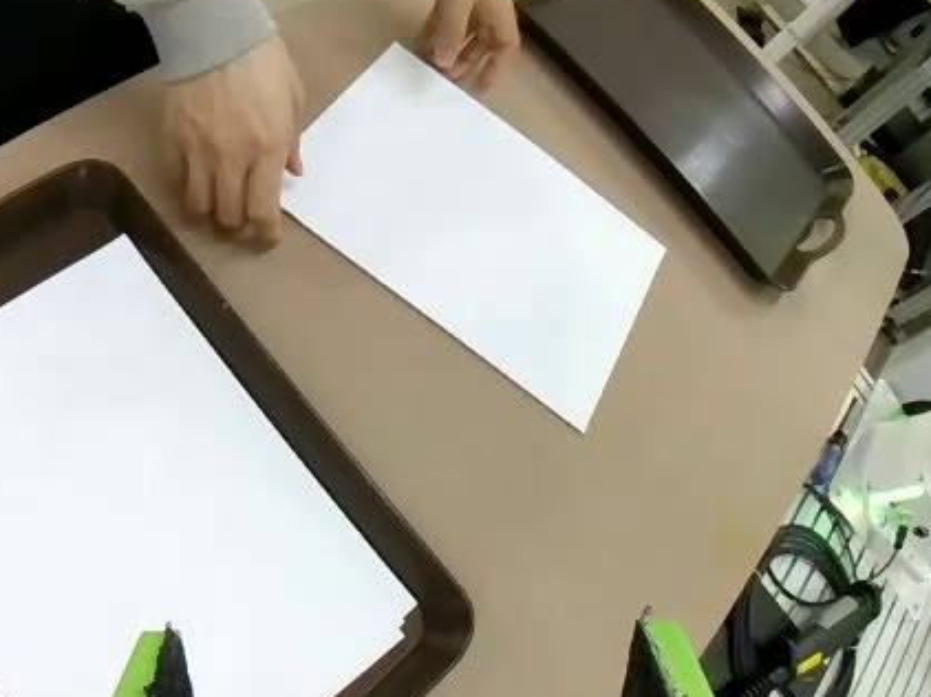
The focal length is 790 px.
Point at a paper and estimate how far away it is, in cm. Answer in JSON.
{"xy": [426, 190], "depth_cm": 59.3}
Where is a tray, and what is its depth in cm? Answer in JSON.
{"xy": [658, 60], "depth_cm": 77.2}
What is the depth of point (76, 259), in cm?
46.8
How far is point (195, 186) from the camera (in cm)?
48.4
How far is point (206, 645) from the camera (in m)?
0.43
